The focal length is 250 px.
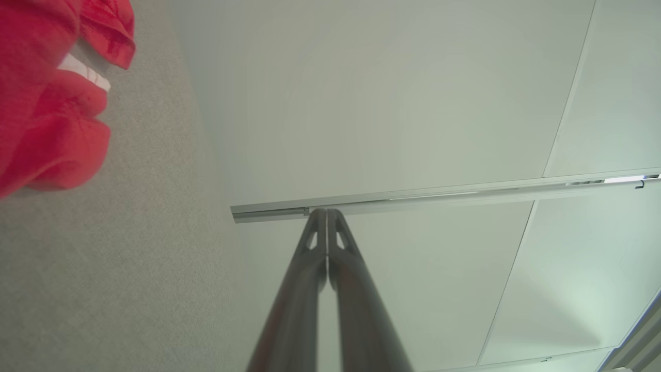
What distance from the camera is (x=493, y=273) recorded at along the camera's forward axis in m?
0.981

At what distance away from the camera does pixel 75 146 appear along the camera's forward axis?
12.8cm

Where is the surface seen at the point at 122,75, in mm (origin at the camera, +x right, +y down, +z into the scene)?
(-186, -108, 215)

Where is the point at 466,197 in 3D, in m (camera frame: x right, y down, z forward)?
(0.434, 0.002, 0.808)

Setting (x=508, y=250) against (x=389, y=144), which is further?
(x=508, y=250)

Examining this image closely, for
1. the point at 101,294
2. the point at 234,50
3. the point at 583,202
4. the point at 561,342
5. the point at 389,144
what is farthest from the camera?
the point at 561,342

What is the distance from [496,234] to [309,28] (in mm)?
892

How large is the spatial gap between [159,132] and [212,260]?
0.178m

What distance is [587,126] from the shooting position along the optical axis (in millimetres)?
709

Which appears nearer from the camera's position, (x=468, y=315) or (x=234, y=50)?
(x=234, y=50)

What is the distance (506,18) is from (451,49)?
13.8cm

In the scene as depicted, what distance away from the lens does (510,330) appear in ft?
3.802

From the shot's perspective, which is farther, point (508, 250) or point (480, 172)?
point (508, 250)

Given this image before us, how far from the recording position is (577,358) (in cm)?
130.8

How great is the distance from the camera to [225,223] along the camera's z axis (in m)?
0.418

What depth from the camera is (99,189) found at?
17.9 centimetres

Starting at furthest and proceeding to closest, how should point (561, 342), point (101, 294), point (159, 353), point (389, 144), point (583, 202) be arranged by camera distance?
point (561, 342), point (583, 202), point (389, 144), point (159, 353), point (101, 294)

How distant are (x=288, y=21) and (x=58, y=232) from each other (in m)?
0.604

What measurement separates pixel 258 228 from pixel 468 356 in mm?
1222

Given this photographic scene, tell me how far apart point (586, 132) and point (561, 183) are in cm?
17.1

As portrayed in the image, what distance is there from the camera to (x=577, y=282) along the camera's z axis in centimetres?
104.3

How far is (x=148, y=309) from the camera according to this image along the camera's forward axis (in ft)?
0.702

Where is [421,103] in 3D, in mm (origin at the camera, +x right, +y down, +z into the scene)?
(238, -247, 666)
